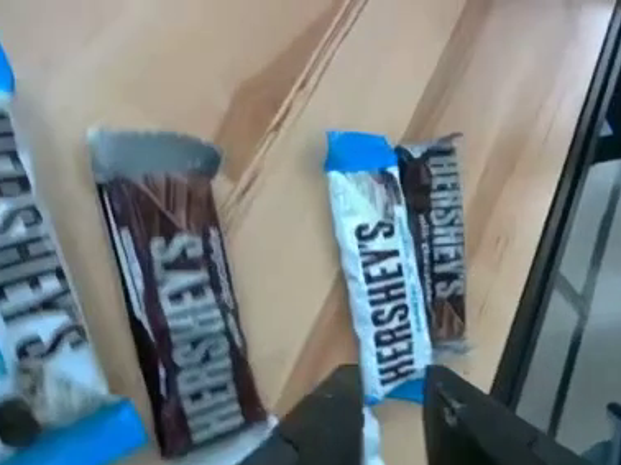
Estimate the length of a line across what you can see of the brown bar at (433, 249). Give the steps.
Real span ≈ 7.7 cm
Endpoints: (427, 143), (439, 353)
Apparent span = √((439 - 427)² + (353 - 143)²) = 210 px
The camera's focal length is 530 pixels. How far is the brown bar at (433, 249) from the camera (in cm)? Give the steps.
Depth = focal length × real span / apparent span = 530 × 7.7 / 210 = 19.4 cm
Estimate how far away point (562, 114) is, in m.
0.26
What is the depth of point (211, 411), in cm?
14.1
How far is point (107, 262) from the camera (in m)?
0.12
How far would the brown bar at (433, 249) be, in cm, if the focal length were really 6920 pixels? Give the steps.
Depth = focal length × real span / apparent span = 6920 × 7.7 / 210 = 253.7 cm
